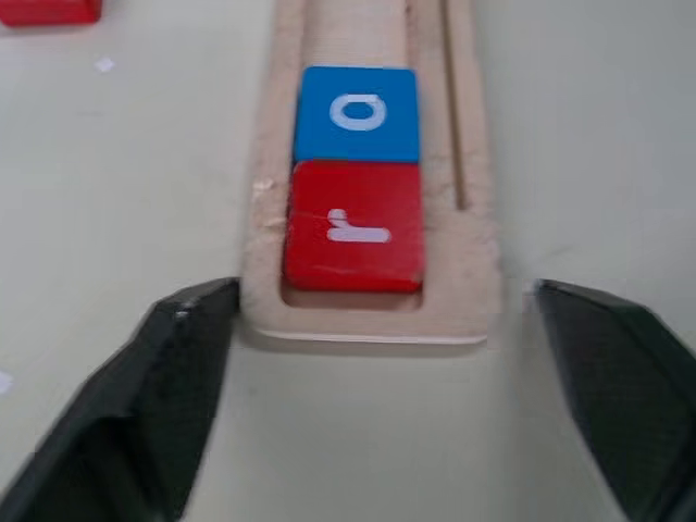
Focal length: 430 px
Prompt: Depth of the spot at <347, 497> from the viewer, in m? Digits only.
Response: 0.082

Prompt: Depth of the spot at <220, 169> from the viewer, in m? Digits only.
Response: 0.112

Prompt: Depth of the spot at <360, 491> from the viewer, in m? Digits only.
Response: 0.083

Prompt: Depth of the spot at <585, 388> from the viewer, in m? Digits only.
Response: 0.079

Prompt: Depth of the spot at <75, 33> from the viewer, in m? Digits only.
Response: 0.129

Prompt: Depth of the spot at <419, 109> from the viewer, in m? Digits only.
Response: 0.112

